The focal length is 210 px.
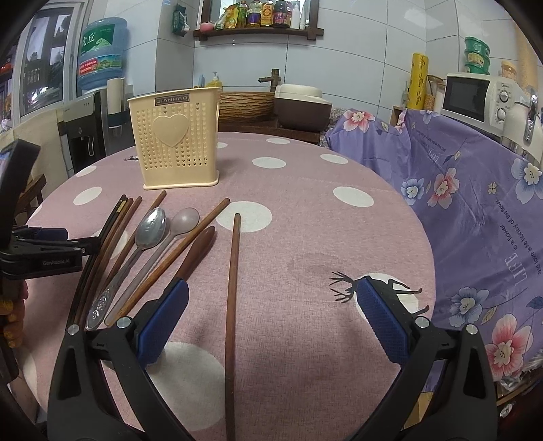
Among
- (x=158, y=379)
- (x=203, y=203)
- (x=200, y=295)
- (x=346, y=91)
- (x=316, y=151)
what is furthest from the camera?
(x=346, y=91)

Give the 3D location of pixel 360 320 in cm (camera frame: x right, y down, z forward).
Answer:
(7.3, 8.3, 14.6)

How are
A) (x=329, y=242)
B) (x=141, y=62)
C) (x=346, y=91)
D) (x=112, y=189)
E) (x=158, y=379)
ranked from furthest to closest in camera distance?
(x=346, y=91)
(x=141, y=62)
(x=112, y=189)
(x=329, y=242)
(x=158, y=379)

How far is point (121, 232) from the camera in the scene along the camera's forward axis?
8.29 inches

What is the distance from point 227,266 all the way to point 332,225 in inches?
5.53

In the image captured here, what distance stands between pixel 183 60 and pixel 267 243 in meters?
1.268

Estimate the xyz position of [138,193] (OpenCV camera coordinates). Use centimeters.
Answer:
(-22.0, -4.2, 29.2)

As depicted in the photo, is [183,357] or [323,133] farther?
[323,133]

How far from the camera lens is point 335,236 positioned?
0.238m

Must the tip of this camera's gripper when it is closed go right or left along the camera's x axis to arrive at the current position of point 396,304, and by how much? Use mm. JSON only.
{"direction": "right", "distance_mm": 54}

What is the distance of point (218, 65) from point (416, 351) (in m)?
1.424

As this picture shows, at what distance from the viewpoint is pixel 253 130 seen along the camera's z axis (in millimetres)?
787

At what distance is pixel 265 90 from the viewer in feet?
3.535

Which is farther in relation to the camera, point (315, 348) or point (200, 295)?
point (200, 295)

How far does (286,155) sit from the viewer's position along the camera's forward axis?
1.560 ft

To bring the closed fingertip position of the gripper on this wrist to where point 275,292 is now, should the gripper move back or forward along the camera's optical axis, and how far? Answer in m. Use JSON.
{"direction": "forward", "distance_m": 0.041}

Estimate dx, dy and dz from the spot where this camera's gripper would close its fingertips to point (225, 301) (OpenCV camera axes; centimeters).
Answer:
(-3.9, 3.1, 2.8)

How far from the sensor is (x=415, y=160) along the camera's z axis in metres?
0.754

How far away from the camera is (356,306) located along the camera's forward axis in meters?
0.158

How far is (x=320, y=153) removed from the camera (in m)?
0.518

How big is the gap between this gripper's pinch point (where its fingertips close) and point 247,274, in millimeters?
61

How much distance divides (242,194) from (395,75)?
1.298m

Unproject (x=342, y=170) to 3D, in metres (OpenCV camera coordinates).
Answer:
(0.153, -0.105, 0.426)

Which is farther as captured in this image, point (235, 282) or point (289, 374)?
point (235, 282)

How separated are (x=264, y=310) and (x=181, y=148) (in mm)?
253

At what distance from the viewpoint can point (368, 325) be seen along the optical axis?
0.466ft

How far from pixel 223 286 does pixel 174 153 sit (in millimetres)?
219
